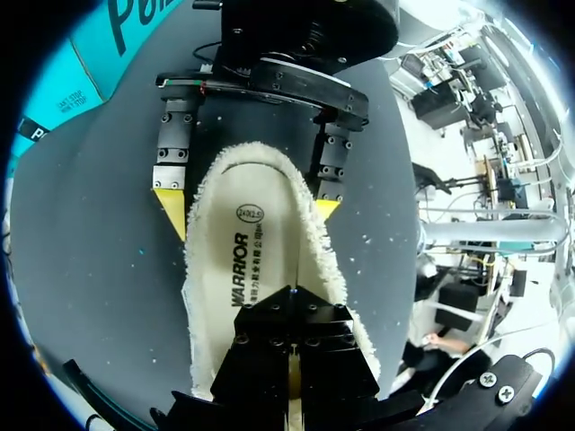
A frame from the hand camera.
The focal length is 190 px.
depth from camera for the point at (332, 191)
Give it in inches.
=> 5.1 in
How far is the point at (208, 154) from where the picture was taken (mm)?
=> 136 mm
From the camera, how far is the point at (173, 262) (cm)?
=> 12.3 cm
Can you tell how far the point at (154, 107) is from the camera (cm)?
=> 11.4 cm
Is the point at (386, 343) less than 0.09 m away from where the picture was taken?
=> No
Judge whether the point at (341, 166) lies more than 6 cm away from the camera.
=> Yes
